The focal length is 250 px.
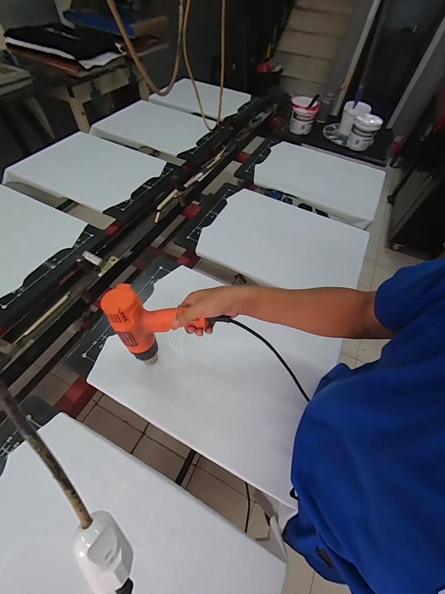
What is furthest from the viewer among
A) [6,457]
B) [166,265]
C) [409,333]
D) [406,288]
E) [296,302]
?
[166,265]

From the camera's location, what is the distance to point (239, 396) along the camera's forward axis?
0.581 metres

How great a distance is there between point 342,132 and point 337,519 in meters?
1.851

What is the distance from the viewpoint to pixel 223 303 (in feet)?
1.376

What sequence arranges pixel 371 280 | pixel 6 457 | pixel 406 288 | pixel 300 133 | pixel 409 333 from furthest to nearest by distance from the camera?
pixel 371 280
pixel 300 133
pixel 6 457
pixel 406 288
pixel 409 333

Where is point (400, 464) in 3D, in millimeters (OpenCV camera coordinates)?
(163, 154, 227)

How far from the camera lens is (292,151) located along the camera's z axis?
1.298m

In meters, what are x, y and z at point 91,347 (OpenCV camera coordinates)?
(-0.329, 0.125, 0.622)

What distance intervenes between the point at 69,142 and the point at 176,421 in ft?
4.403

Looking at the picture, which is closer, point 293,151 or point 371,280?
point 293,151

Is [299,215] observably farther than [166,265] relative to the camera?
Yes

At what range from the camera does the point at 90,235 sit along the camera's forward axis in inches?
33.25

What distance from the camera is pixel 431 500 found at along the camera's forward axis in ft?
0.639

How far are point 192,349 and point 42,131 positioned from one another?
8.367ft

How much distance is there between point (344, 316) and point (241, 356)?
28.4 centimetres

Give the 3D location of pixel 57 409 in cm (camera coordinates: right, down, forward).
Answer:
(-37.2, 25.5, 56.0)

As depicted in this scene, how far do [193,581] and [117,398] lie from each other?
1.115 ft

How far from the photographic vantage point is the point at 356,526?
0.957ft

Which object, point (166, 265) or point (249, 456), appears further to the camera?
point (166, 265)

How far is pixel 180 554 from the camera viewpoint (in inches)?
16.69

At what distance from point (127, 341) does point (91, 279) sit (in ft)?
1.165

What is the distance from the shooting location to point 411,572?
0.202 m

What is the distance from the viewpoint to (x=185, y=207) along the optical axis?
959 mm
